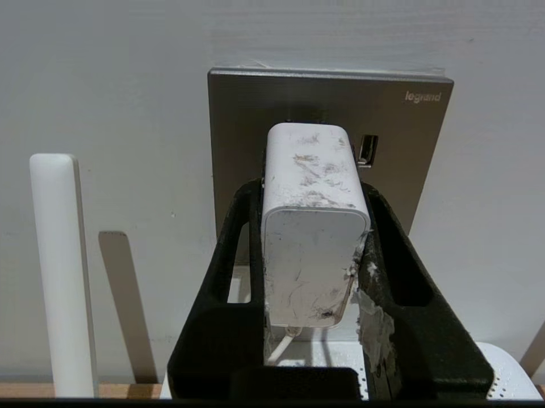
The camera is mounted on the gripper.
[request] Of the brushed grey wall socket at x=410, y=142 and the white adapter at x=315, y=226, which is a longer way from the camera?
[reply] That's the brushed grey wall socket.
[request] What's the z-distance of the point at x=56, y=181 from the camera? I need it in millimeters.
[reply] 111 millimeters from the camera.
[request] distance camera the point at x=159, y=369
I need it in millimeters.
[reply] It's 218 millimeters away.
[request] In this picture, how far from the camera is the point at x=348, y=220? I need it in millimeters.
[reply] Close to 95 millimeters.
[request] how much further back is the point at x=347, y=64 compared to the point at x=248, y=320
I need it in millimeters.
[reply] Around 57 millimeters, I think.
